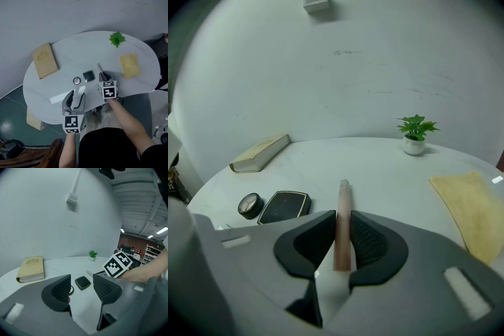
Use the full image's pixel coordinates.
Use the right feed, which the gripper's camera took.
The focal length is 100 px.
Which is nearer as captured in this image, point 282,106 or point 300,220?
point 300,220

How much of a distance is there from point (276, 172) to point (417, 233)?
0.992 ft

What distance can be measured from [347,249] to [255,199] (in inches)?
6.82

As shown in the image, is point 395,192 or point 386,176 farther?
point 386,176

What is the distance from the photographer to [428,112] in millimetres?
271

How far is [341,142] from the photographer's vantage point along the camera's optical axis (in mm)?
352

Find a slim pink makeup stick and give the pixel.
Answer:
(343, 223)

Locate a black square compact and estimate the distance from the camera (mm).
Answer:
(285, 206), 134 mm

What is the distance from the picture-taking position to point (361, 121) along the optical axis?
0.351m

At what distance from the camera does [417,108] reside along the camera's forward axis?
27.4cm

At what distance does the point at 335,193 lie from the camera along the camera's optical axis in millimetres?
168

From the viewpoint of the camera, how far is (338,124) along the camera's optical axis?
1.212 ft

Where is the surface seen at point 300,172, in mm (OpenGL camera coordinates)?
(-87, -11, -236)

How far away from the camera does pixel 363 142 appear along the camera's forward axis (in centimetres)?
32.3

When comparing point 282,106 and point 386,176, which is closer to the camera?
point 386,176

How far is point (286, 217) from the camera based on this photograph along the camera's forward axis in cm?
12.0

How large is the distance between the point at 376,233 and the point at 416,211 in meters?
0.093

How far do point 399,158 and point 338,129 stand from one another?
25.9 centimetres

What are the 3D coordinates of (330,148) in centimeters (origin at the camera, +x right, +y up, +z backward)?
(-1.9, 6.3, -31.9)

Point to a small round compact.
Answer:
(250, 204)
